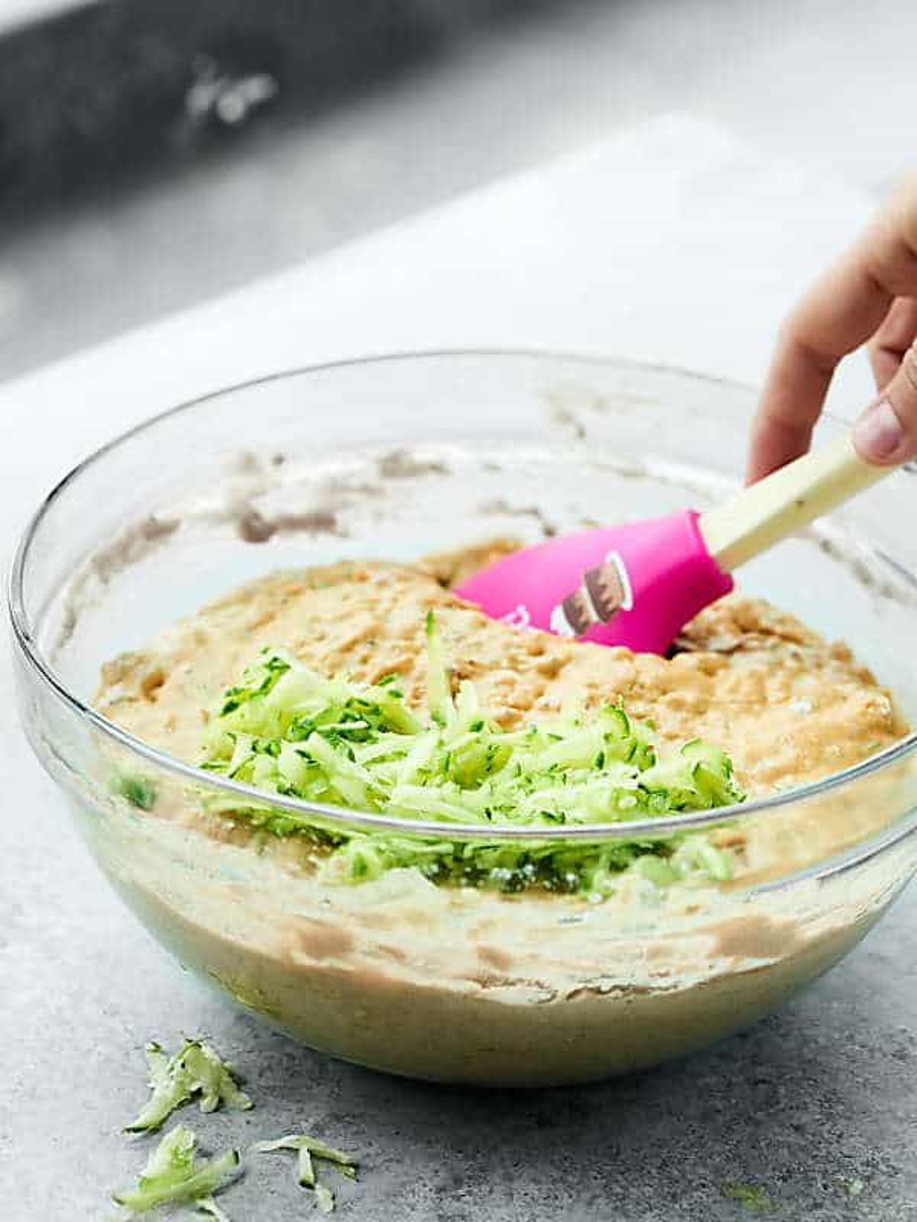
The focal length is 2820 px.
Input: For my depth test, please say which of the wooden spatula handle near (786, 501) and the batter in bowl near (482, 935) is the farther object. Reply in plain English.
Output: The wooden spatula handle sits farther back.
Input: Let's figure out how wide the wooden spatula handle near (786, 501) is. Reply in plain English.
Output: Somewhere near 16 mm.
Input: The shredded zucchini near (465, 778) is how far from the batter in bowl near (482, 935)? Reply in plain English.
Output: It's about 46 mm.
